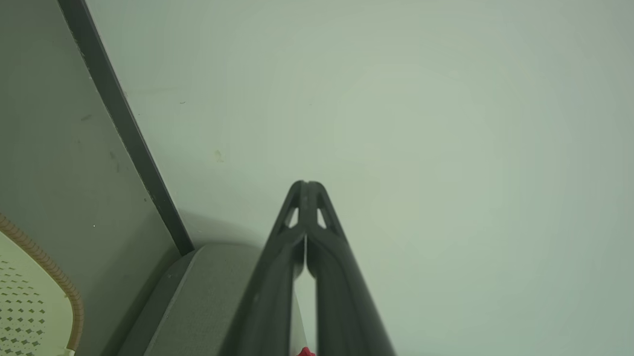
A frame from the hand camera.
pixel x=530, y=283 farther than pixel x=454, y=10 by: 24.7 cm.
